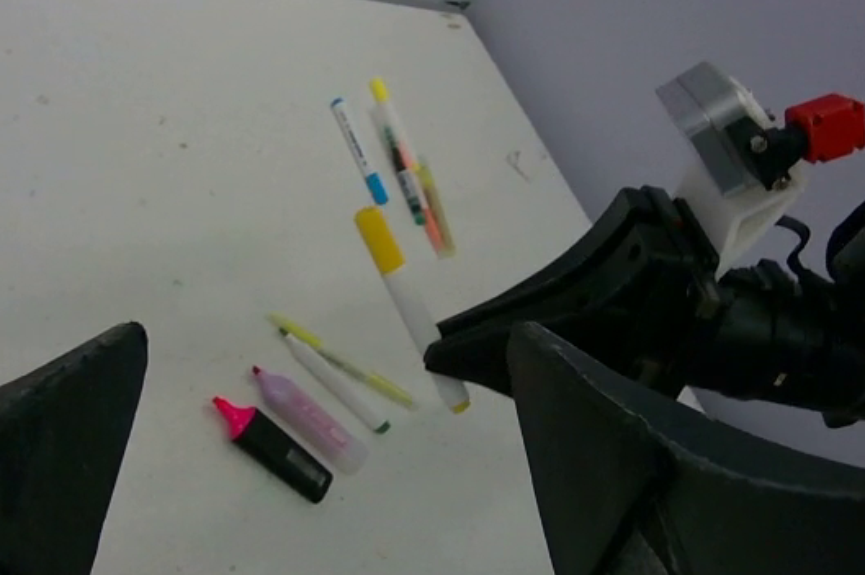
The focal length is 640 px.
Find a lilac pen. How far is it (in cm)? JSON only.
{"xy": [282, 394], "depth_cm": 44.2}
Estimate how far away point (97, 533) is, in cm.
11.7
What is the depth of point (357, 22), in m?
0.763
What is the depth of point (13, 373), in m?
0.365
